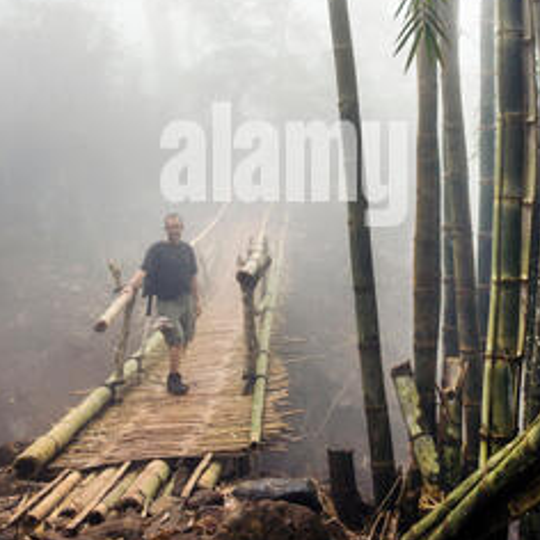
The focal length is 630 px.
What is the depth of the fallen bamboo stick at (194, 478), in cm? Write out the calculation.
Edges: (211, 453), (182, 498)
Actual size ≈ 33.5 cm
Size in pixels = √((211 - 182)² + (498 - 453)²) = 54 px
Depth = focal length × actual size / size in pixels = 630 × 33.5 / 54 = 390.8 cm
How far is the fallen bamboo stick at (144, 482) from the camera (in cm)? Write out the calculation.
Edges: (166, 461), (131, 506)
Actual size ≈ 33.6 cm
Size in pixels = √((166 - 131)² + (506 - 461)²) = 57 px
Depth = focal length × actual size / size in pixels = 630 × 33.6 / 57 = 371.4 cm
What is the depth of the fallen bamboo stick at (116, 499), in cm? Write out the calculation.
Edges: (137, 473), (91, 523)
Actual size ≈ 38.0 cm
Size in pixels = √((137 - 91)² + (523 - 473)²) = 68 px
Depth = focal length × actual size / size in pixels = 630 × 38.0 / 68 = 352.1 cm
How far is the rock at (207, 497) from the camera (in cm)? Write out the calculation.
Edges: (184, 502), (224, 497)
Actual size ≈ 22.1 cm
Size in pixels = √((224 - 184)² + (502 - 497)²) = 40 px
Depth = focal length × actual size / size in pixels = 630 × 22.1 / 40 = 348.1 cm
